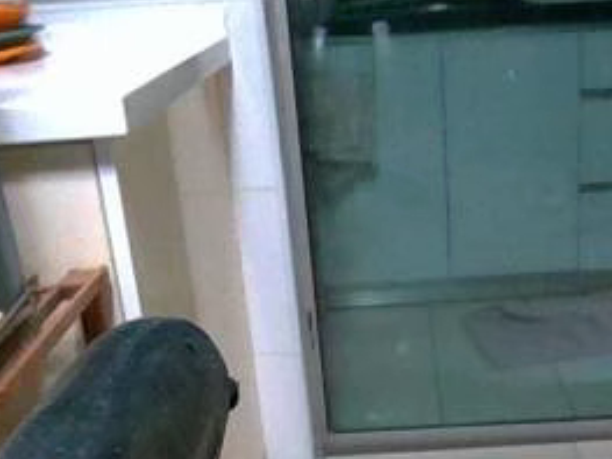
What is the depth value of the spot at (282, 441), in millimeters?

About 1388 mm

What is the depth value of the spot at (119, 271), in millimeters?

About 876 mm

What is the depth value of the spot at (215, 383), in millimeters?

About 103 mm

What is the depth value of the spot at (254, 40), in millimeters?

About 1251 mm

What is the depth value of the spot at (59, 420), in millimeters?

About 75 mm

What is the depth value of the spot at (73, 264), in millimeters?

About 873 mm

